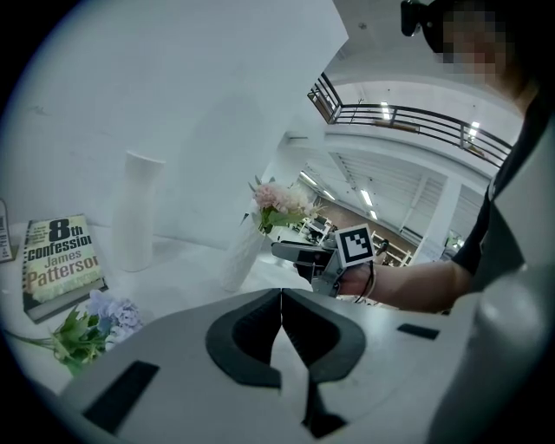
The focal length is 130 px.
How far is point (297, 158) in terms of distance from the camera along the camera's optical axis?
377.0 centimetres

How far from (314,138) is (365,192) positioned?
92.30 inches

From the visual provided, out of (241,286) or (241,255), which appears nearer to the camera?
(241,255)

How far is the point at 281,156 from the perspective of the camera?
11.388ft

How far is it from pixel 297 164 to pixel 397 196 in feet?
9.992

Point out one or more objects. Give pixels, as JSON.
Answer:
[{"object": "blue sprig", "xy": [95, 322]}]

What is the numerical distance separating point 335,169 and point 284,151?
5.311ft

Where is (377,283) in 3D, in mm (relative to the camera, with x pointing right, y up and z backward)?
(192, -116, -201)

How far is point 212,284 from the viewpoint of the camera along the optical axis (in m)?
0.298

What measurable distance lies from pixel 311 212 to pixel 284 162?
3815 mm

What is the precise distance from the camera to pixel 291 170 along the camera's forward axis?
3.855 metres

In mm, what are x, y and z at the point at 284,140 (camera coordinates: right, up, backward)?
(203, 2326, -3285)

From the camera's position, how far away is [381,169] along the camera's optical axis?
2.315m

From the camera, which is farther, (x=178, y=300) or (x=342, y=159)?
(x=342, y=159)

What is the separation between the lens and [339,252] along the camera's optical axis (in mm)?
207

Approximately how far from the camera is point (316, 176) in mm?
4311

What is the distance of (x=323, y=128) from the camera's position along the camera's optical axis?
236.5 centimetres

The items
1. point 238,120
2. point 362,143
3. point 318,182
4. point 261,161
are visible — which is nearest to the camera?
point 238,120
